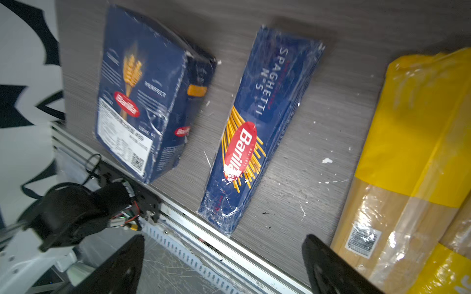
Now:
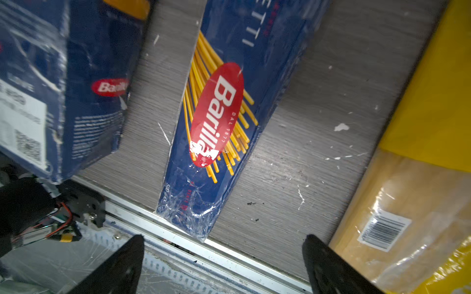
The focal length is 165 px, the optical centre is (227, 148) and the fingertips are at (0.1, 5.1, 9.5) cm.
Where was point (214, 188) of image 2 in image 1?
[238, 196]
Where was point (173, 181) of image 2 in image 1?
[211, 189]
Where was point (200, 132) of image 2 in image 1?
[230, 159]
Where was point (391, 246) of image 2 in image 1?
[371, 254]
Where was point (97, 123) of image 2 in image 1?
[172, 150]
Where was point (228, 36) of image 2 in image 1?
[247, 109]
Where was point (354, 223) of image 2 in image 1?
[342, 233]
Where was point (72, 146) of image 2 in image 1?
[159, 163]
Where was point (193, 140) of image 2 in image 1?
[226, 164]
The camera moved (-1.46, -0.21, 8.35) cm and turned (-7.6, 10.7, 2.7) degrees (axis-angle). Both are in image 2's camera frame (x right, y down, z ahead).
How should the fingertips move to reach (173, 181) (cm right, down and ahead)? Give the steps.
In image 1: (211, 189)
Lens distortion: small, but non-square pixels can throw off triangulation
Depth by eye ≈ 15.8 cm
Right of the camera ≈ -5.2 cm
Down from the camera ≈ 3.0 cm
Offset = (right, down, depth) - fingertips = (-5.2, 3.0, 15.8) - (0.1, 5.1, 9.5) = (-5.3, -2.1, 6.3) cm
Would closing now pinch that exact spot? no
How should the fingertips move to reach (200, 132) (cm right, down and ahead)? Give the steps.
In image 1: (230, 159)
Lens distortion: small
With the camera's turn undone = (230, 159) rotated by (7.6, -10.7, -2.7) degrees = (199, 138)
Parallax in y = 138 - 132 = 6 px, too small to triangulate
Depth by eye ≈ 13.2 cm
Right of the camera ≈ -2.1 cm
Down from the camera ≈ -1.1 cm
Offset = (right, down, depth) - fingertips = (-2.1, -1.1, 13.2) - (0.1, 5.1, 9.5) = (-2.2, -6.2, 3.7) cm
Would closing now pinch that exact spot? no
